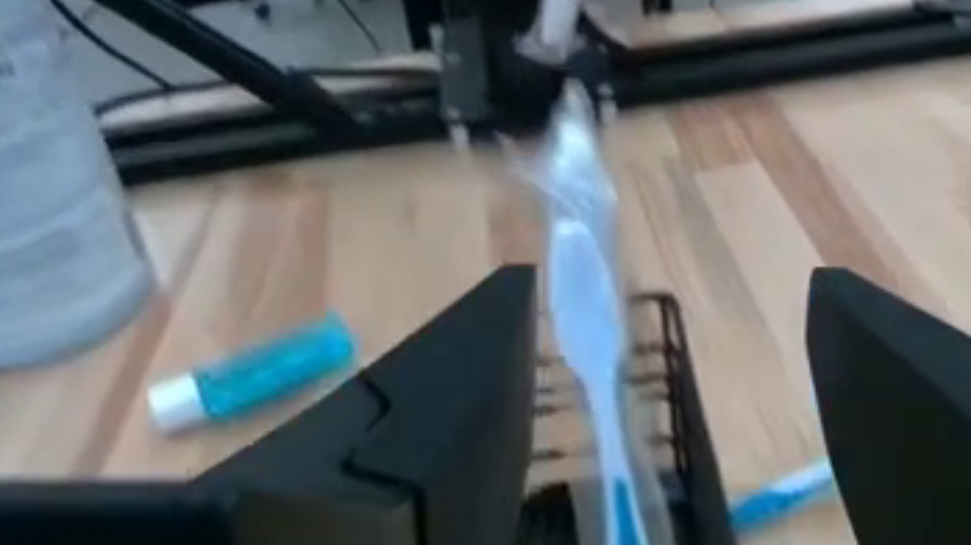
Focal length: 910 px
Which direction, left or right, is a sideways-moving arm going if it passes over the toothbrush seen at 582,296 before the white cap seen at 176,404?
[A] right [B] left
[B]
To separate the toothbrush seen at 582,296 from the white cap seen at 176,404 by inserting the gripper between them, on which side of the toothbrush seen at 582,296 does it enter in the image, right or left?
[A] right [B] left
[B]
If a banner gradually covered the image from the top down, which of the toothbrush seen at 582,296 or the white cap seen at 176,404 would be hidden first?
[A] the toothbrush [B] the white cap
[A]
